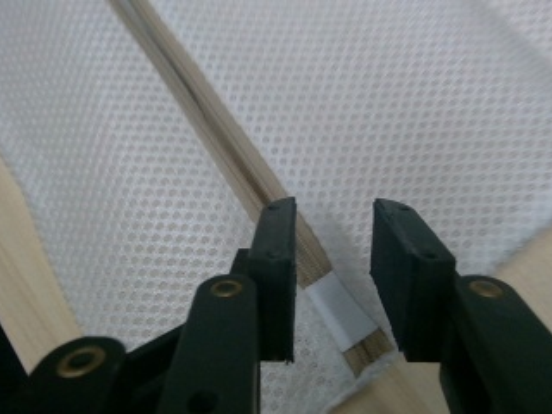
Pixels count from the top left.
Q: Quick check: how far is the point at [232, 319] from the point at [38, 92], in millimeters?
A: 154 mm
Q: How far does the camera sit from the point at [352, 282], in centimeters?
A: 12.9 cm
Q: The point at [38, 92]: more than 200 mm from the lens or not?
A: Nope
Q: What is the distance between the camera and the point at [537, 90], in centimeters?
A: 13.3 cm
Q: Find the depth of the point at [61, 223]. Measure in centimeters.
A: 15.2 cm
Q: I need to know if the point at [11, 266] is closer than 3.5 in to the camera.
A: Nope
